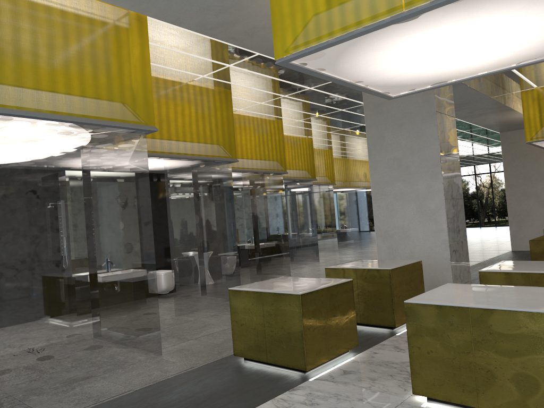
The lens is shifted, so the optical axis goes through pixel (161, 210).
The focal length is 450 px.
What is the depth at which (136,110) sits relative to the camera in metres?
7.63

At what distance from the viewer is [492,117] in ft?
55.2

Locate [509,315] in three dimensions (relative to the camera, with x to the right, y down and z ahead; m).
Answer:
(3.41, 1.03, 4.46)

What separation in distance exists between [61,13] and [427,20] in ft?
15.9

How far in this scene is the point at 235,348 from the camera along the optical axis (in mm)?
7087

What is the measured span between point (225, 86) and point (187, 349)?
7.43 meters

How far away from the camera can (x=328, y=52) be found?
5458mm

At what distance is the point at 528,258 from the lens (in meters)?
17.1

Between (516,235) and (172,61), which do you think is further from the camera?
(516,235)

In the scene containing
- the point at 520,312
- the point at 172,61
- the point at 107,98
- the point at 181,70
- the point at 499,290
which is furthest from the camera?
the point at 181,70

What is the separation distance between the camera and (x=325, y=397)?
547 cm

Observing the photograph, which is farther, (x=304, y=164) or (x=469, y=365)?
(x=304, y=164)

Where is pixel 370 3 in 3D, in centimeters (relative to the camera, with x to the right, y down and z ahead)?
(221, -219, 478)

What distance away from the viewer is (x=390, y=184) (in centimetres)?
1107

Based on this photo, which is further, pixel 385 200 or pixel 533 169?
pixel 533 169

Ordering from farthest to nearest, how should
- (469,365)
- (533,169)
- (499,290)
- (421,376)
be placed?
(533,169) > (499,290) > (421,376) > (469,365)

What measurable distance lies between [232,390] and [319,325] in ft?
5.21

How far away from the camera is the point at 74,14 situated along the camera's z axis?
697 centimetres

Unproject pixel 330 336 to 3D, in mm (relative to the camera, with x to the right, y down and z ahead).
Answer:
(2463, 1838, 6632)

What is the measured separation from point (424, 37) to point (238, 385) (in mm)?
4852

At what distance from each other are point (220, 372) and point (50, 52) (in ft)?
17.4

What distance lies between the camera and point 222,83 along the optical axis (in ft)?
39.7

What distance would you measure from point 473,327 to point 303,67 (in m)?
3.58
